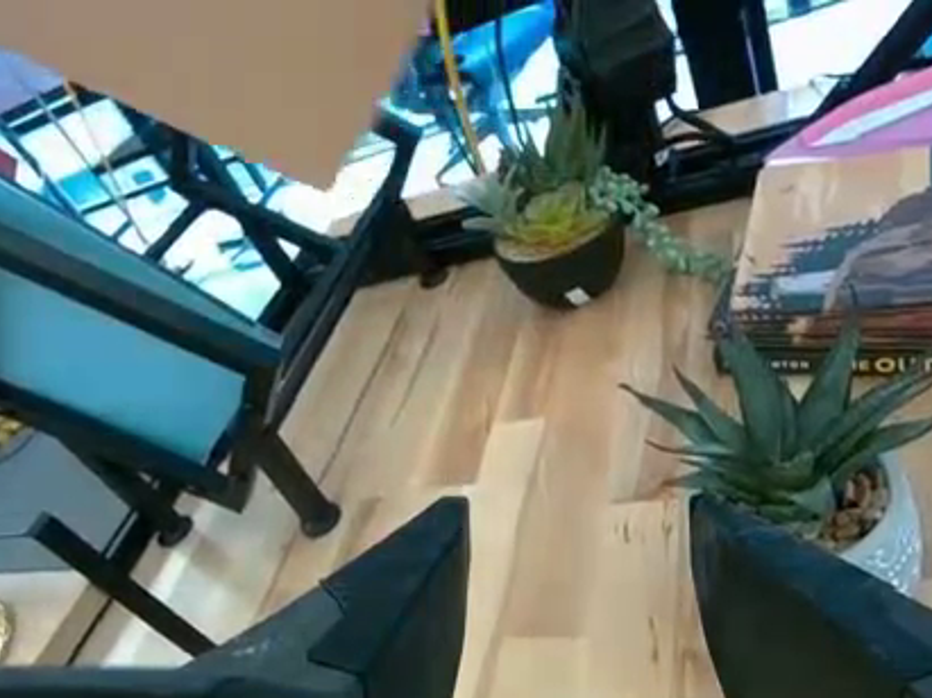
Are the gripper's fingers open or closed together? Open, with a gap between them
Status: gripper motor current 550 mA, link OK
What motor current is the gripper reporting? The gripper motor current is reported as 550 mA.
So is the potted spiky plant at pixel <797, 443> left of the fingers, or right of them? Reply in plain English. Confirmed: right.
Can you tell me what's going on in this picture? A gripper's two dark fingers point over a light wooden surface holding potted succulents and a book, with black metal framing and a brightly lit area behind.
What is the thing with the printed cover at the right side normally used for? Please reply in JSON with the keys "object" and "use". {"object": "book", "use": "reading"}
